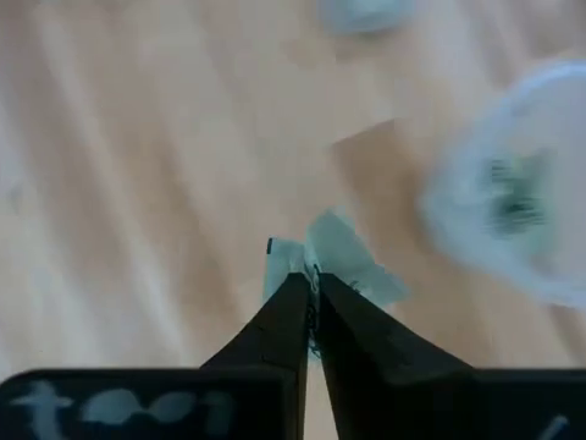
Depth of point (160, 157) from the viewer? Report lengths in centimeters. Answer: 23.2
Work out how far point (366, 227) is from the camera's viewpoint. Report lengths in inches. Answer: 9.6
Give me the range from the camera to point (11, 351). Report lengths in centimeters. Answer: 21.4
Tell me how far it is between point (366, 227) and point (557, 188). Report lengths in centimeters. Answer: 13.1
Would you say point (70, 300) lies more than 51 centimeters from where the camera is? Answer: no
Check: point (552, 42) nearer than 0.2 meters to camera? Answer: no
